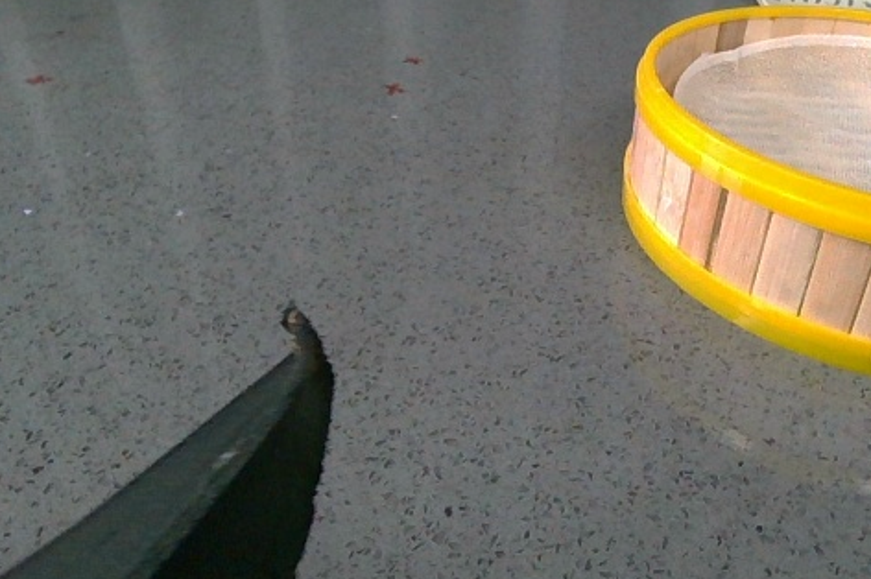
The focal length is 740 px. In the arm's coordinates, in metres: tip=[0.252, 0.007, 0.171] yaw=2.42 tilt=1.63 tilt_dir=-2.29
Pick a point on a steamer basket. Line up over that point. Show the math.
Steamer basket: at (827, 266)
Going straight down, the gripper lands: below the picture
Offset right in the picture ≈ 0.089 m
Offset up in the picture ≈ 0.129 m
Picture right, in the arm's axes = (cos(yaw), sin(yaw)) = (cos(2.42), sin(2.42)) = (-0.751, 0.661)
Picture up, in the arm's axes = (-sin(yaw), cos(yaw)) = (-0.661, -0.751)
Move = offset right × picture right + offset up × picture up = 0.089 × (-0.751, 0.661) + 0.129 × (-0.661, -0.751) = (-0.152, -0.038) m
New position = tip + move = (0.252, 0.007) + (-0.152, -0.038) = (0.100, -0.031) m
Length of the move = √((-0.152)² + (-0.038)²) = 0.157 m
Lined up before the move (within 0.02 m)? 0.157 ≥ 0.02, so no
